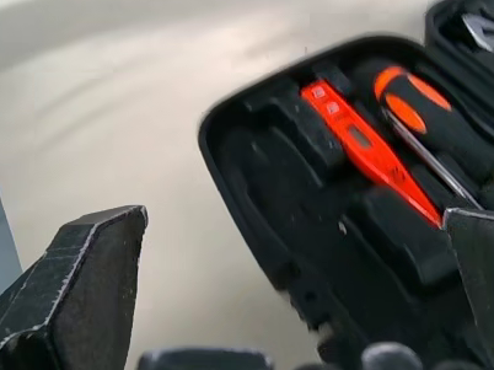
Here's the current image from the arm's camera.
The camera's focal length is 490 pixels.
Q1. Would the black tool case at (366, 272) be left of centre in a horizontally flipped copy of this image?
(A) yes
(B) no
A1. (A) yes

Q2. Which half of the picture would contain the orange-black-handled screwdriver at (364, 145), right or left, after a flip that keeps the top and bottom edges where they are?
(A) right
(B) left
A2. (B) left

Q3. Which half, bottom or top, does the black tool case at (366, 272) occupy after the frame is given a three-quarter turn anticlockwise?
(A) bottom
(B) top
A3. (A) bottom

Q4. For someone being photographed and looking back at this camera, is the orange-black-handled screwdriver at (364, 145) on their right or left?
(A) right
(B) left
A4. (B) left

